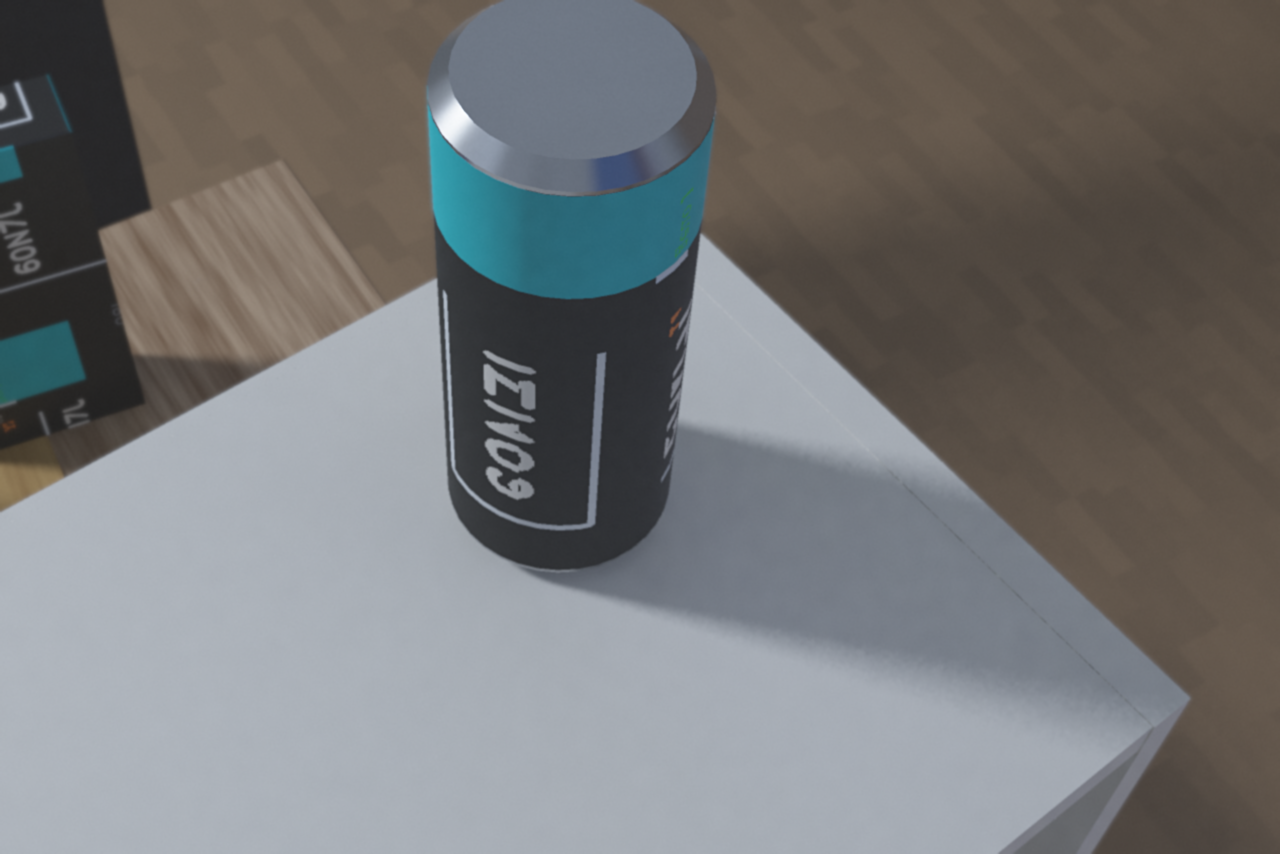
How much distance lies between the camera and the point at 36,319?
32.86 inches

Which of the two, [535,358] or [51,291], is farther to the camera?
[51,291]

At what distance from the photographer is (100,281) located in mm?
834

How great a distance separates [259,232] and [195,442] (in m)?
0.573

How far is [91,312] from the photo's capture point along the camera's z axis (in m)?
0.847

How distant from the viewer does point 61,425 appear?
898 mm

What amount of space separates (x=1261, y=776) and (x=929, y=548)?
119.5 centimetres

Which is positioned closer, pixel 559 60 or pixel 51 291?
pixel 559 60

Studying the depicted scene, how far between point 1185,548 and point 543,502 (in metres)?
1.350

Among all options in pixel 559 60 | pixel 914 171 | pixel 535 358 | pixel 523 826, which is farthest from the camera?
pixel 914 171

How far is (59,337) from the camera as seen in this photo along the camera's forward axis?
2.789 feet

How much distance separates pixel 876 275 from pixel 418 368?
139.6 cm

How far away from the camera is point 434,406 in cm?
44.7

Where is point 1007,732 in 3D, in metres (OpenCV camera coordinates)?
(0.082, 0.068, 0.403)

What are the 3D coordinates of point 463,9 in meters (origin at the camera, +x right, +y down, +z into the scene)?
(-0.197, -0.465, 2.012)

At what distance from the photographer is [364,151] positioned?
187.4 cm

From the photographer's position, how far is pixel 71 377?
0.875m
